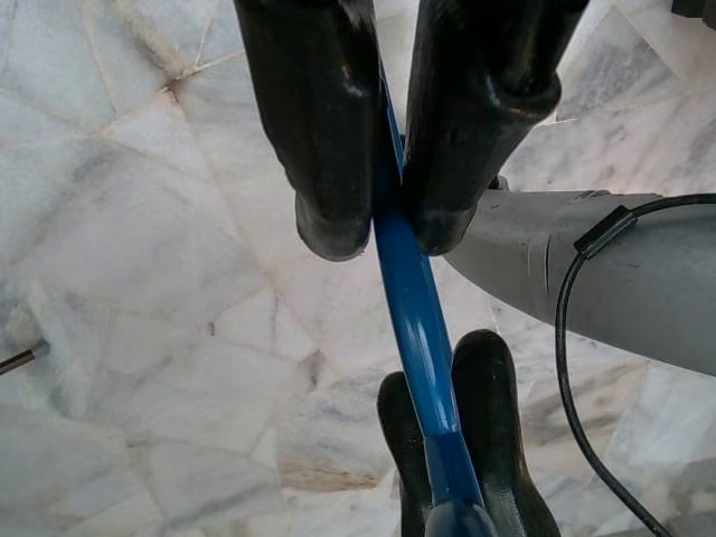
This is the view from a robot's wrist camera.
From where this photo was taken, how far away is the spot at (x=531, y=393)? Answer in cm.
Looking through the camera, the spot at (x=531, y=393) is about 113.8 centimetres away.

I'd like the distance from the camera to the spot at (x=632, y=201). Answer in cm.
The range from the camera to the spot at (x=632, y=201) is 24.1 centimetres.

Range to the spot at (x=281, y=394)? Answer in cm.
The distance from the camera to the spot at (x=281, y=394) is 102.0 centimetres.

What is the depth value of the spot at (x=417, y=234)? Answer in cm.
Relative to the camera, the spot at (x=417, y=234) sits at a depth of 9.6 centimetres.

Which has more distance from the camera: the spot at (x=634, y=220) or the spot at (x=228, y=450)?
Of the spot at (x=228, y=450) and the spot at (x=634, y=220), the camera is farther from the spot at (x=228, y=450).

